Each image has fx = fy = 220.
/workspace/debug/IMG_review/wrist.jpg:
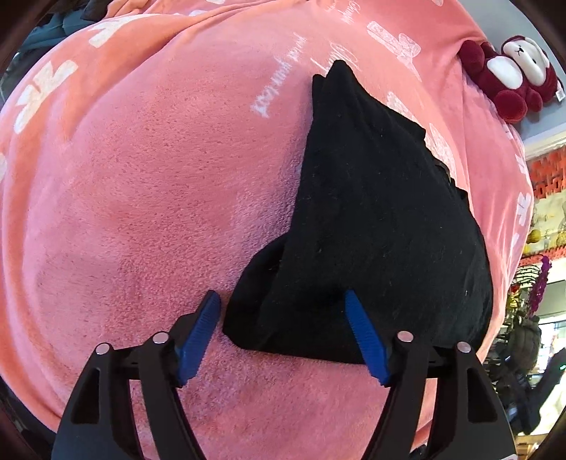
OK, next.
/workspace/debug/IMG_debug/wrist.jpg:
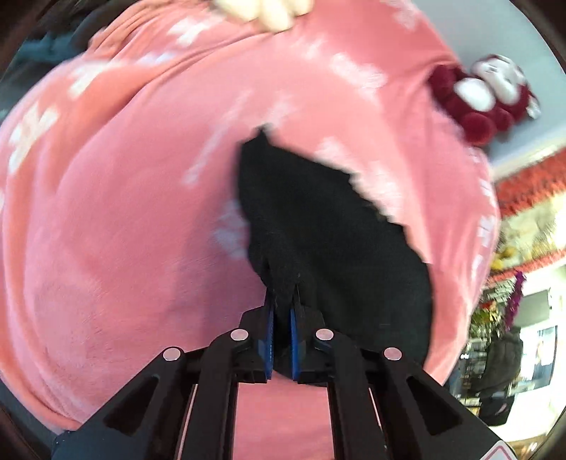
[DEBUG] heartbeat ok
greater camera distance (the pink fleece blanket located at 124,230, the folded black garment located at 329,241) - the folded black garment
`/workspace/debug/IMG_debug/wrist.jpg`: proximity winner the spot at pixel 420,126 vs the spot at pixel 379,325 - the spot at pixel 379,325
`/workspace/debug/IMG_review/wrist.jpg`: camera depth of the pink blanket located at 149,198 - 11.1 centimeters
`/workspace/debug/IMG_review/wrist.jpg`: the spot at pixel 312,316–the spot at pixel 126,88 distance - 23.9 centimeters
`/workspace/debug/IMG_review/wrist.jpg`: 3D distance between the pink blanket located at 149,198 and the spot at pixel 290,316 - 10.6 centimeters
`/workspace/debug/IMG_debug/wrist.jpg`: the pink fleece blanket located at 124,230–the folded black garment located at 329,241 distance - 20.0 centimeters
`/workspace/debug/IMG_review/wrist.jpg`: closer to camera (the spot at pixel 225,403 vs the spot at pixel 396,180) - the spot at pixel 225,403
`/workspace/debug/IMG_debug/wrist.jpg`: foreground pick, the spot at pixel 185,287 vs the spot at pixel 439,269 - the spot at pixel 185,287
